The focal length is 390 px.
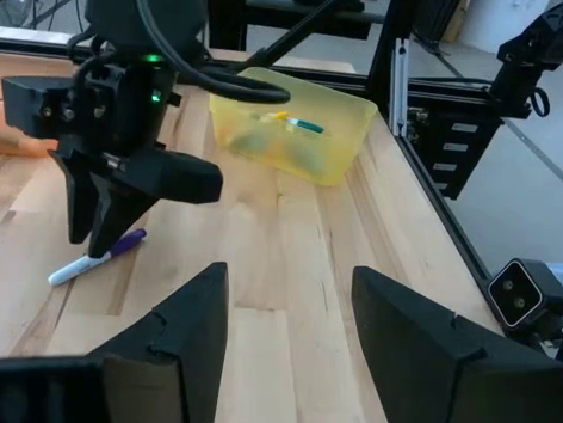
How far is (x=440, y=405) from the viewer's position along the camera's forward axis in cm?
6.7

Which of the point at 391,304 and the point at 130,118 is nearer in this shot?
the point at 391,304

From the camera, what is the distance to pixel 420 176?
0.509 metres

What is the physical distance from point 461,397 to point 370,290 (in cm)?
3.4

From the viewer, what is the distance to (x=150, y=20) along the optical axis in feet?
0.687

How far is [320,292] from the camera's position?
13.36 inches

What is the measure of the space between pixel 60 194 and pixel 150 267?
0.140 metres

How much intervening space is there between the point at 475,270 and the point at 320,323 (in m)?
0.176

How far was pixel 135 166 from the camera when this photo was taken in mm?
249

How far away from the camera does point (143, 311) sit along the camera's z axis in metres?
0.297

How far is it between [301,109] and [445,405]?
1.688 ft

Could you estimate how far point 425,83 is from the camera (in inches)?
29.02

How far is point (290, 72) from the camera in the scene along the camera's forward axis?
2.254 feet

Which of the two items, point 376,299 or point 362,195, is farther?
point 362,195

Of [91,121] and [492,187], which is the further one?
[492,187]

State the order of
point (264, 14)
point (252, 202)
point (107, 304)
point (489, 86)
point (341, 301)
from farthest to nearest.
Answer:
point (264, 14)
point (489, 86)
point (252, 202)
point (341, 301)
point (107, 304)

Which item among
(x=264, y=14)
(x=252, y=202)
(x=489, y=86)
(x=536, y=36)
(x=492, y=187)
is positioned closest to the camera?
(x=252, y=202)

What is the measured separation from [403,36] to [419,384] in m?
0.632

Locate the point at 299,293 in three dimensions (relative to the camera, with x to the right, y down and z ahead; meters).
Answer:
(0.015, 0.071, 0.336)

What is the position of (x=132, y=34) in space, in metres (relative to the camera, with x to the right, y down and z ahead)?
(-0.088, -0.104, 0.222)

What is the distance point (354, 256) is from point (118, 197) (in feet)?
0.731

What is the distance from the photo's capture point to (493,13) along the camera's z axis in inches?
143.13

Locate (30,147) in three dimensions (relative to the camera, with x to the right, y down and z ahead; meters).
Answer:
(-0.278, -0.071, 0.410)
